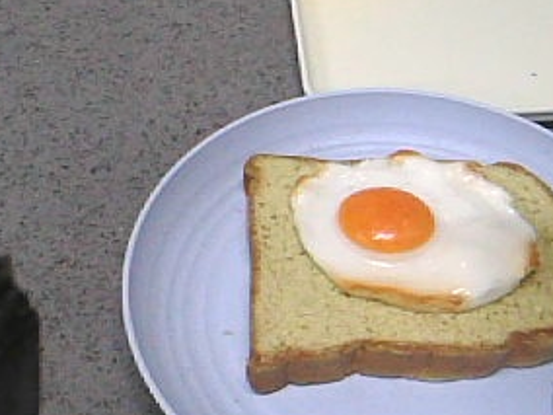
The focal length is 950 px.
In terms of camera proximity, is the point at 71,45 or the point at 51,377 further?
the point at 71,45

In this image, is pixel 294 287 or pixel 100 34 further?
pixel 100 34

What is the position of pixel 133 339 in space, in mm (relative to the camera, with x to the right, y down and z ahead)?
(-53, 48, 363)

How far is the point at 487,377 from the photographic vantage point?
385mm

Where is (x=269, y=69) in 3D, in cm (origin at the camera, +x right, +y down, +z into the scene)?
(-0.4, -7.8, 53.3)

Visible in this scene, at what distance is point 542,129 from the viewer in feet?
1.456

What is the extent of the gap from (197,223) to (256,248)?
34 mm

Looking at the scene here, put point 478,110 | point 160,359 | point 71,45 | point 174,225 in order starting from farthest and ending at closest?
point 71,45 > point 478,110 > point 174,225 > point 160,359

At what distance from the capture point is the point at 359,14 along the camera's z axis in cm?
56.5

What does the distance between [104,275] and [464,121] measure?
0.184 m

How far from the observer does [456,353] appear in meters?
0.371

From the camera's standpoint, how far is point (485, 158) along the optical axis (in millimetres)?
450

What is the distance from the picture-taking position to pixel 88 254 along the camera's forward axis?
17.26 inches

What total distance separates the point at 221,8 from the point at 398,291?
0.859 feet

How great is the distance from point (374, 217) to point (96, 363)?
5.02 inches

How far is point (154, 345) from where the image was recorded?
372 millimetres

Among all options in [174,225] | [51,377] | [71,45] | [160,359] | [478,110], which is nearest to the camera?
[160,359]

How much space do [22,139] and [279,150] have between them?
13.7cm

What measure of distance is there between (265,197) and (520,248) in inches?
4.41

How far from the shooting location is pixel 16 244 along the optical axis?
0.443 meters

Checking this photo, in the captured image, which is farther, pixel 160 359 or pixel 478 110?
pixel 478 110

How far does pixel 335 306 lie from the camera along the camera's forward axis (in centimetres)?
38.2

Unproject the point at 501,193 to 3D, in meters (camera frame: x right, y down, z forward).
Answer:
(0.098, -0.006, 0.414)
